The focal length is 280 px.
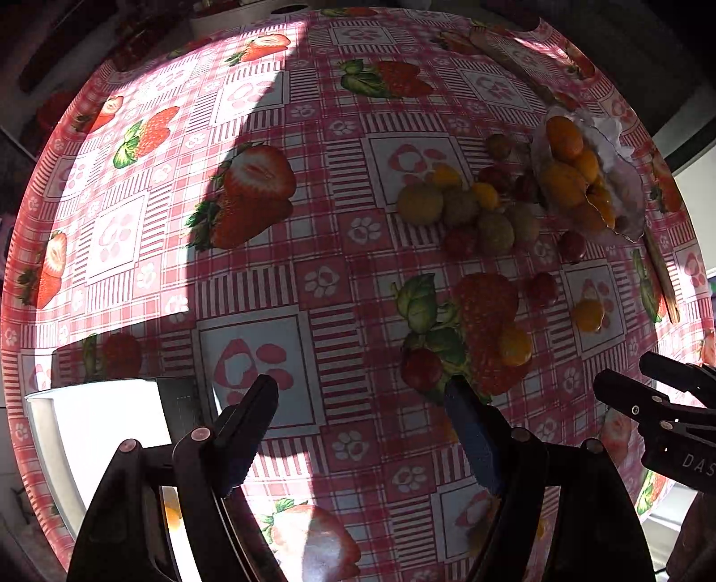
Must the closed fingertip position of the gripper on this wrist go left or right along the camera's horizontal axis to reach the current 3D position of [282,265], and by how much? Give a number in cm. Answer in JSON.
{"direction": "left", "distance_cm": 4.6}

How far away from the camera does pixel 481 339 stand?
152 millimetres

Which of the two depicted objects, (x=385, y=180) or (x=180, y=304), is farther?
(x=385, y=180)

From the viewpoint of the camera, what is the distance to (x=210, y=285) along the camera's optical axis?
15.2cm

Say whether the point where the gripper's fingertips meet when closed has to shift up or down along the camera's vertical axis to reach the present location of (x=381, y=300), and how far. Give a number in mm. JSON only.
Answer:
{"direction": "up", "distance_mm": 37}

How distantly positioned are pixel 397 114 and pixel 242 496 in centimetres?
29.4

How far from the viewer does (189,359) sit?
143mm

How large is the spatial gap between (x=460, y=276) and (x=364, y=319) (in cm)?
6.4

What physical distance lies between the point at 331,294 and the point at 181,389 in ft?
0.335

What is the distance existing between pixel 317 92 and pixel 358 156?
0.301ft

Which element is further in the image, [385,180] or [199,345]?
[385,180]

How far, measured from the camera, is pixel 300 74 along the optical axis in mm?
194

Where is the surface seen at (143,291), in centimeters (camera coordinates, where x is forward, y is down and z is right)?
(14.9, -1.0, -15.1)

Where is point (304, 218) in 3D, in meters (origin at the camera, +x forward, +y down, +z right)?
(0.162, -0.054, -0.035)

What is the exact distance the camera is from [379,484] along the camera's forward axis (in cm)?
13.4

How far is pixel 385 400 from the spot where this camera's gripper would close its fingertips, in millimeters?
25

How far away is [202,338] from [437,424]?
0.480ft

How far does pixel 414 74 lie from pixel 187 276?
0.271 meters

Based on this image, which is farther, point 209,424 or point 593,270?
point 593,270

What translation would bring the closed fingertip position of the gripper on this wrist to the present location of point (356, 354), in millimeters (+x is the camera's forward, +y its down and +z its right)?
(18, -8, -2)

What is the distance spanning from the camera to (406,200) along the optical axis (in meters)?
0.146

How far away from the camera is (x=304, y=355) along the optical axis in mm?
147

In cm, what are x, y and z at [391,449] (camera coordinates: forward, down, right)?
(13.8, 8.0, 1.7)

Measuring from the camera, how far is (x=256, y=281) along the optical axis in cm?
15.3

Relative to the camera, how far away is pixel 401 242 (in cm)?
16.2
